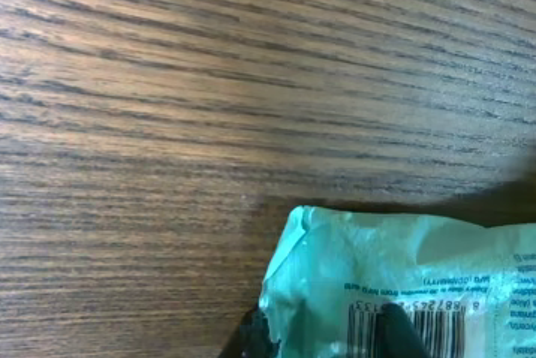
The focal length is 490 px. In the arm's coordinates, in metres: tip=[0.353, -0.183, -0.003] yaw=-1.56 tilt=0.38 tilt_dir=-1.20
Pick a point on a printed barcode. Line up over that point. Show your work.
Printed barcode: pixel (448, 333)
Spot straight below the gripper: (332, 336)
Offset right in the image ≈ 0.022 m
Offset up in the image ≈ -0.001 m
Image right, in the arm's axes = (cos(yaw), sin(yaw)) = (cos(-1.56), sin(-1.56)) = (0.011, -1.000)
Image up, in the arm's axes = (-sin(yaw), cos(yaw)) = (1.000, 0.011)
Move = offset right × image right + offset up × image up = 0.022 × (0.011, -1.000) + (-0.001) × (1.000, 0.011) = (-0.001, -0.022) m
New position = tip + move = (0.353, -0.183) + (-0.001, -0.022) = (0.352, -0.205) m
Length of the move = √((-0.001)² + (-0.022)²) = 0.022 m
Lined up to begin with (within 0.02 m)? 0.022 ≥ 0.02, so no
